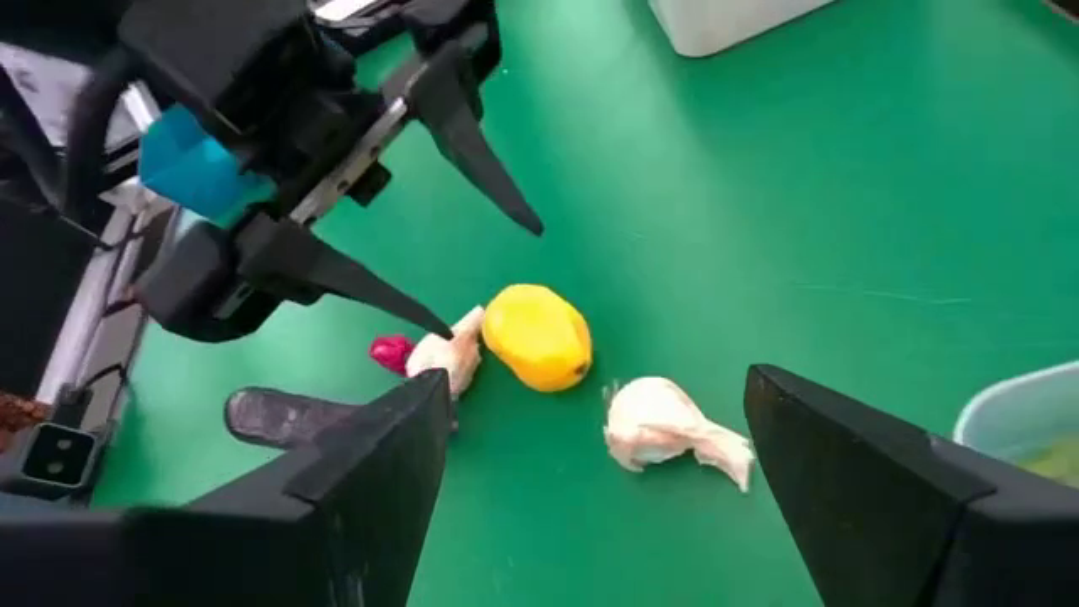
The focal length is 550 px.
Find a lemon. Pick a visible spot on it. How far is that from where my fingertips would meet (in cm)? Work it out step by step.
Where the fingertips would meet: pixel (590, 393), depth ≈ 10.9 cm
Lemon: pixel (536, 336), depth ≈ 28.4 cm
Ahead = object depth − fingertip depth = 28.4 − 10.9 = 17.5 cm
Right of the fingertips ≈ -1.1 cm
Down from the fingertips ≈ 0.0 cm
Straight-line distance = √(ahead² + right² + down²) = √(17.5² + (-1.1)² + 0.0²) = 17.5 cm
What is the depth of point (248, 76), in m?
0.181
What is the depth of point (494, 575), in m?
0.271
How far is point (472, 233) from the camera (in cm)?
40.9
